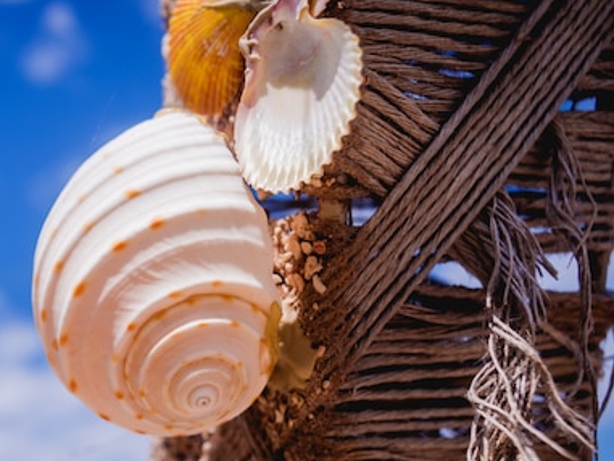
(1) Jaw opening for the seashell at (x=160, y=282)?
Solution: 7.9 cm
(2) Could you estimate how far the seashell at (x=160, y=282) is from the camera?
Solution: 46.3 cm
